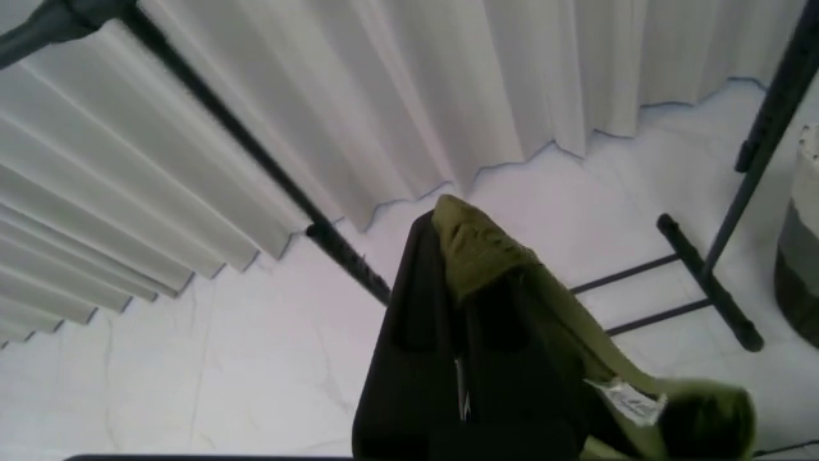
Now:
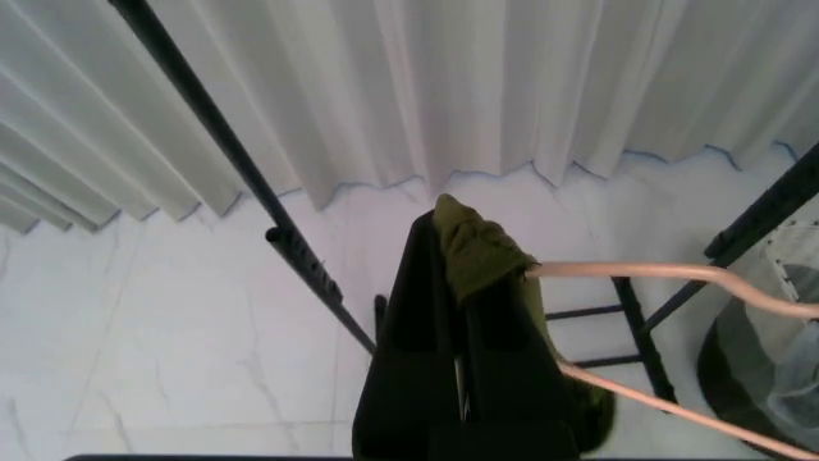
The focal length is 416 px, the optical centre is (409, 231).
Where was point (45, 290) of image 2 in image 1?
[145, 355]
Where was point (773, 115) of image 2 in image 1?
[790, 28]
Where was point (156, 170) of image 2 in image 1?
[216, 229]
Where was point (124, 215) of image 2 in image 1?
[198, 277]
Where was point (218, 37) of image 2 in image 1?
[243, 96]
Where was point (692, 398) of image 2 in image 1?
[778, 331]
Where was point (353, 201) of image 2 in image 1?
[393, 218]
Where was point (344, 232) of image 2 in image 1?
[390, 247]
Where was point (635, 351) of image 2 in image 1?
[702, 296]
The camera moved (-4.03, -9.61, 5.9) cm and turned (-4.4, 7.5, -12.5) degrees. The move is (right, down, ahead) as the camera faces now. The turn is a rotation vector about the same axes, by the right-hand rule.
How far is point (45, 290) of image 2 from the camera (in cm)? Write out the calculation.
In image 1: (145, 355)
Lens distortion: too large to triangulate
Depth ≈ 147.7 cm
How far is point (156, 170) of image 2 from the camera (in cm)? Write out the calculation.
In image 1: (216, 229)
Lens distortion: small
With the camera's turn undone = (216, 229) rotated by (4.4, -7.5, 12.5) degrees = (153, 144)
Disparity in y = 144 - 170 = -26 px
Pixels from centre = 144 - 231 = -87 px
Depth = (focal length × move down - pixels from centre × move ahead) / disparity = (416 × (-9.61) - (-87) × 5.9) / (-26) = (-3997.76 - (-513.3)) / (-26) = -3484.46 / (-26) = 134.0 cm
